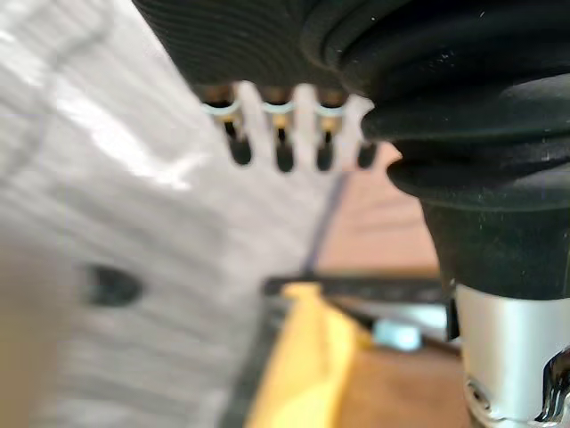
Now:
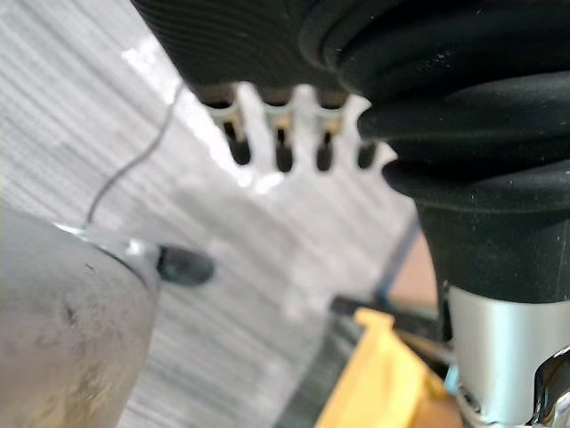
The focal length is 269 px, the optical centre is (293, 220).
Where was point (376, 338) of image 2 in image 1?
[307, 307]
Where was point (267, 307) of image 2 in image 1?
[197, 302]
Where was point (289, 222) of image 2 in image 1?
[208, 212]
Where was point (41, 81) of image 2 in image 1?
out of view
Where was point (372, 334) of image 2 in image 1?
[304, 304]
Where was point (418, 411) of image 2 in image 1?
[351, 364]
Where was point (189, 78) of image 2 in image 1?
on the gripper
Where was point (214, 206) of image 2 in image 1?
[116, 204]
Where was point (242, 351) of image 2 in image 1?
[175, 354]
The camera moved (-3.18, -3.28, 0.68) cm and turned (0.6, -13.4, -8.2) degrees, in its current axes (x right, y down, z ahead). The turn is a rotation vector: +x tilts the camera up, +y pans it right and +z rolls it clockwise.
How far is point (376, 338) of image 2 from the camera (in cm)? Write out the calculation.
Same point in image 1: (307, 307)
Lens distortion: small
Corrected for the turn = (307, 307) rotated by (-0.6, 13.4, 8.2) degrees = (358, 319)
Parallax in y = 319 - 338 = -19 px
Pixels from centre = 319 - 220 = 99 px
Depth = (focal length × move down - pixels from centre × move ahead) / parallax = (269 × (-3.28) - 99 × 0.68) / (-19) = (-882.32 - 67.32) / (-19) = -949.64 / (-19) = 50.0 cm
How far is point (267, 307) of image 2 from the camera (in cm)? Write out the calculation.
Same point in image 1: (197, 302)
Lens distortion: small
Corrected for the turn = (197, 302) rotated by (-0.6, 13.4, 8.2) degrees = (253, 291)
Parallax in y = 291 - 307 = -16 px
Pixels from centre = 291 - 220 = 71 px
Depth = (focal length × move down - pixels from centre × move ahead) / parallax = (269 × (-3.28) - 71 × 0.68) / (-16) = (-882.32 - 48.28) / (-16) = -930.6 / (-16) = 58.2 cm
